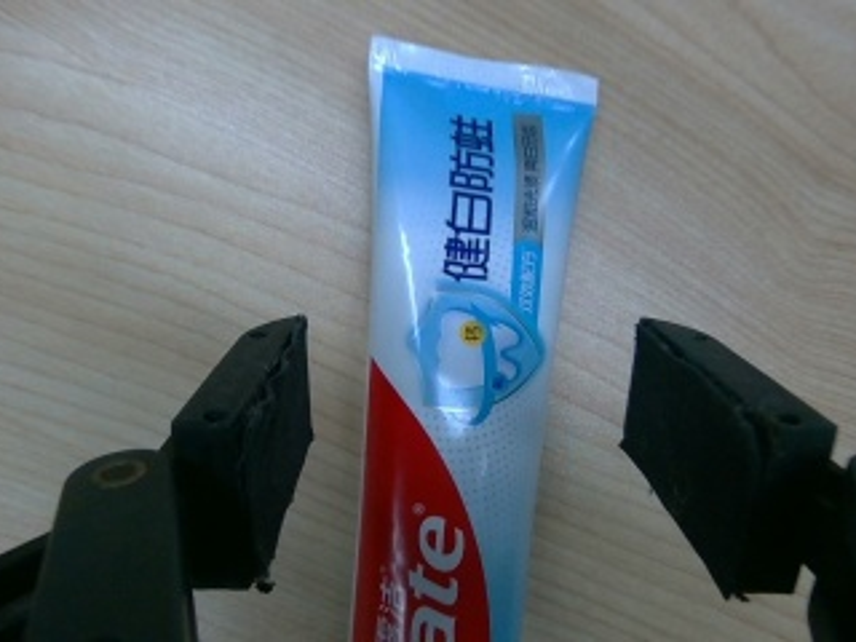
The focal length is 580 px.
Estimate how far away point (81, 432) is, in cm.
14.4
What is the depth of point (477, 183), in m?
0.134
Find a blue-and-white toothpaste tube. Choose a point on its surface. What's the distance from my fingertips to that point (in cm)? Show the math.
Where the fingertips would meet: at (465, 354), depth ≈ 11.2 cm
Blue-and-white toothpaste tube: at (480, 121), depth ≈ 14.0 cm
Ahead = object depth - fingertip depth = 14.0 - 11.2 = 2.8 cm
Right of the fingertips ≈ 0.6 cm
Down from the fingertips ≈ -5.4 cm
Straight-line distance = √(ahead² + right² + down²) = √(2.8² + 0.6² + (-5.4)²) = 6.1 cm
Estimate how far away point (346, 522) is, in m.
0.148
